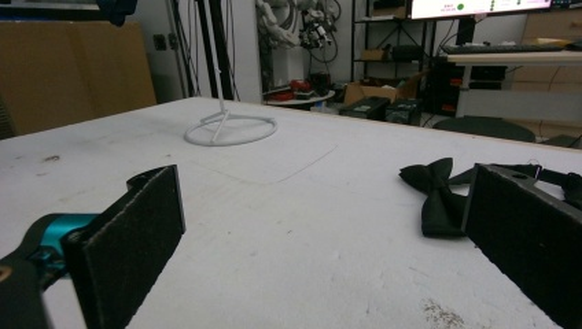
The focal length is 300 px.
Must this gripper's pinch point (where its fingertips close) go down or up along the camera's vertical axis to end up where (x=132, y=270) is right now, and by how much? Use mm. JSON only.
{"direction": "down", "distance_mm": 16}

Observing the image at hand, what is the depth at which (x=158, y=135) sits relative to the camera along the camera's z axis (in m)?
0.453

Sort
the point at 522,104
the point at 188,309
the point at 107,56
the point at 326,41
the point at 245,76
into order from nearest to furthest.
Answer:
the point at 188,309, the point at 522,104, the point at 107,56, the point at 245,76, the point at 326,41

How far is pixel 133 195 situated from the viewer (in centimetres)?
6.6

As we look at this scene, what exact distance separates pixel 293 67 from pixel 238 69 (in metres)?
1.012

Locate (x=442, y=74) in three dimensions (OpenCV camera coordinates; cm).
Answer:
(129.4, -76.2, 253.0)

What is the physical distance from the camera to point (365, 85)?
2652 mm

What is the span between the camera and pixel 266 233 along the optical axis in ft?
0.704

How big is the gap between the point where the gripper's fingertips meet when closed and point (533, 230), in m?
0.065

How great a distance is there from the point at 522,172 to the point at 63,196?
42.0 cm

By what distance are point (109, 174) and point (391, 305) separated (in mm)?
312

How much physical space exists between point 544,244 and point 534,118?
1866 millimetres

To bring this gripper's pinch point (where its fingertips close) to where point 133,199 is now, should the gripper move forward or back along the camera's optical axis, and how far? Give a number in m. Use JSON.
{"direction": "back", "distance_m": 0.047}

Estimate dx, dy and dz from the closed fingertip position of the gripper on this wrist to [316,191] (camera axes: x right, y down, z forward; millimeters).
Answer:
(14, 18, 154)

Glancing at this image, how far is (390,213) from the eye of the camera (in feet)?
0.748

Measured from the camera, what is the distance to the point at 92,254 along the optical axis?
52 millimetres

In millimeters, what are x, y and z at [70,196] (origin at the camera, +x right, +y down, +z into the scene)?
(-212, 32, 285)

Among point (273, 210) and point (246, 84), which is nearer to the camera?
point (273, 210)

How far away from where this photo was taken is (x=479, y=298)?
15.3 centimetres

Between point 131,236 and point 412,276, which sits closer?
point 131,236

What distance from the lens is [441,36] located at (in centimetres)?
266.0

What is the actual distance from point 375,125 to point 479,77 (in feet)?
6.997

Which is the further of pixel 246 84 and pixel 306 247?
pixel 246 84

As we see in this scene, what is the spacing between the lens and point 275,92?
3.018 metres

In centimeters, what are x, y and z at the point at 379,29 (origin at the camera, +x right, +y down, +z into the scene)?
(90.8, -137.9, 304.2)

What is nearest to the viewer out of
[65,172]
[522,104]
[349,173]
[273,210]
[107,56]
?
[273,210]

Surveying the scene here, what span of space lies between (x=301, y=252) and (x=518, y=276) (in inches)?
5.30
